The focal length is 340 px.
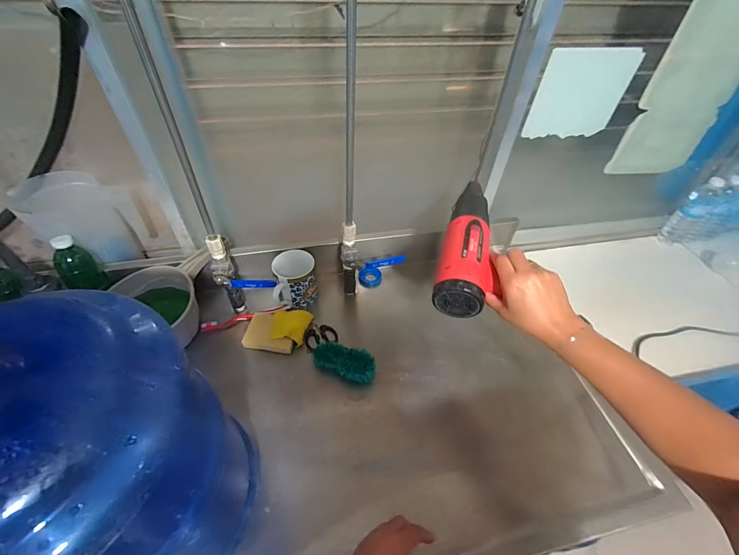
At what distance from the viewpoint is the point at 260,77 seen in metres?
0.79

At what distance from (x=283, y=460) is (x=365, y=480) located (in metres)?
0.14

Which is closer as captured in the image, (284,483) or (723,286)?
(284,483)

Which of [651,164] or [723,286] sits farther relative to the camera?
[723,286]

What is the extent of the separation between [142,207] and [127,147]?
15.5cm

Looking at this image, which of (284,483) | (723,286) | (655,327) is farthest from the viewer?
(655,327)

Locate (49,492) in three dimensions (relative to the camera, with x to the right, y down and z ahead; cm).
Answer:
(-20.0, 13.4, 21.4)

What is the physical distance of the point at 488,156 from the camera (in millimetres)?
746

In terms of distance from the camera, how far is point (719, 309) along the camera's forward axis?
3.338 ft

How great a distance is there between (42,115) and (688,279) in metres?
1.71

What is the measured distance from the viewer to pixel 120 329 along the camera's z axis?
0.956 feet

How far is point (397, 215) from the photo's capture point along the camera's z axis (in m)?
0.94

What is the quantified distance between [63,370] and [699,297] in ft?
4.82

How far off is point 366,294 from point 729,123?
3.571 feet

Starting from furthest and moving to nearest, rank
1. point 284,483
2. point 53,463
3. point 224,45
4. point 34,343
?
point 224,45
point 284,483
point 34,343
point 53,463

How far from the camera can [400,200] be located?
3.076ft

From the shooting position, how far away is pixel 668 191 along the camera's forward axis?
1019 mm

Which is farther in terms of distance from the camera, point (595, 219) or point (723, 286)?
point (595, 219)

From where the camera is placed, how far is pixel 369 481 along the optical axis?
568 mm

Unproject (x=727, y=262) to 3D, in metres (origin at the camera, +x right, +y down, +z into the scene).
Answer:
(1.081, -0.044, 1.031)

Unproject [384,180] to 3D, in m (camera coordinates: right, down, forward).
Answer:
(0.040, -0.268, 0.941)

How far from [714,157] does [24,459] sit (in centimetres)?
150.2

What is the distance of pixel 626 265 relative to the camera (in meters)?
1.19
